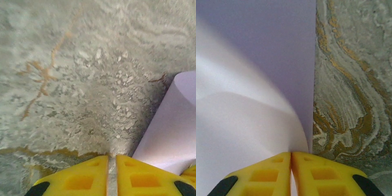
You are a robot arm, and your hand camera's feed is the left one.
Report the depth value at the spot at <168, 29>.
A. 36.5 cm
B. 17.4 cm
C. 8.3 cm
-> C.
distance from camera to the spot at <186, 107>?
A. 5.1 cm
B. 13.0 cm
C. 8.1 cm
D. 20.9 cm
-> C.
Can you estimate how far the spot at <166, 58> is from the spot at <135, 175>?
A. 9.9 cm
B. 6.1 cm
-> B.
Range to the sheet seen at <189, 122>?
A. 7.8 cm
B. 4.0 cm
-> A.
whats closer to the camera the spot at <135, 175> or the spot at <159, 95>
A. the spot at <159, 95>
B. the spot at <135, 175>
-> B.
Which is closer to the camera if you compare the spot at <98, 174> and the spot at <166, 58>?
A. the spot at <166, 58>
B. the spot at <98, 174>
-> B.
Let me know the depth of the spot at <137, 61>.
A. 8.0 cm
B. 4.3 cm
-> A.
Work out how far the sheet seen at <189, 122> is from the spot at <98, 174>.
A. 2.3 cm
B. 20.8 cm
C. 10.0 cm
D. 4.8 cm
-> D.
